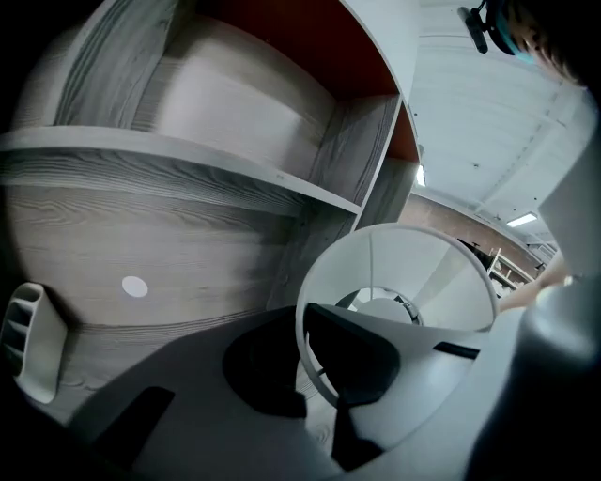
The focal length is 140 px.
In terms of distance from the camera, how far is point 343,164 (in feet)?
0.749

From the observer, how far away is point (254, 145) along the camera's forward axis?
0.632 ft

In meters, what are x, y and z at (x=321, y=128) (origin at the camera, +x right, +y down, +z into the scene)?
(0.040, -0.226, 0.249)

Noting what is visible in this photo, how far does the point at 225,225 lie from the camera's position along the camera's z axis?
8.74 inches

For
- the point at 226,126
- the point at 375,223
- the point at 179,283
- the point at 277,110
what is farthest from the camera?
the point at 375,223

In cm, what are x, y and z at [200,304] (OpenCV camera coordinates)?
(-22.1, 14.7, 25.3)

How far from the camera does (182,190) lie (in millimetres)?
154

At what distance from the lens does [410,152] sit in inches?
11.66

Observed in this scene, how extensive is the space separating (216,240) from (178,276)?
10.0cm

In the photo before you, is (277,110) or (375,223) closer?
(277,110)

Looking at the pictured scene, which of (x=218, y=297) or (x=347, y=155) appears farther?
(x=218, y=297)

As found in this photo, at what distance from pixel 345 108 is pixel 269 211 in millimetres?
263

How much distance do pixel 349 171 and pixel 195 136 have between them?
23.6 centimetres

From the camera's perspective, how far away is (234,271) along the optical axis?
0.273m

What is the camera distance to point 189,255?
0.661ft

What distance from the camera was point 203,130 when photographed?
0.455 feet

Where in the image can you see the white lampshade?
[441, 283]

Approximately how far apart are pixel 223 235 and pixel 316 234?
0.170 m
